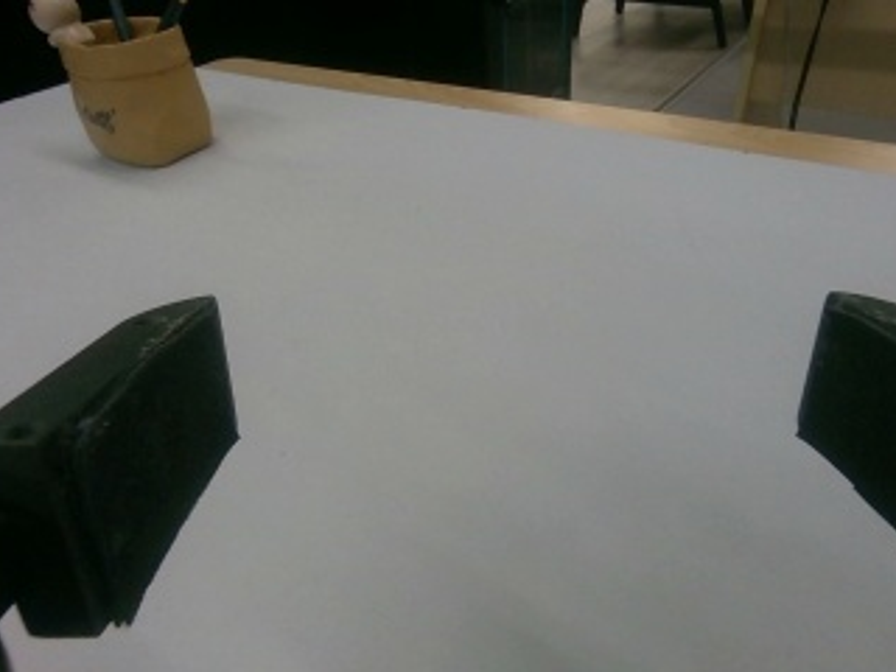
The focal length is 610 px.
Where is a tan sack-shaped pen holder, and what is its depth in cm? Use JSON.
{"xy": [133, 77], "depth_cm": 36.8}
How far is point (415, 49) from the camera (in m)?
1.400
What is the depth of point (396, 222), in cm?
32.3
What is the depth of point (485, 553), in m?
0.170
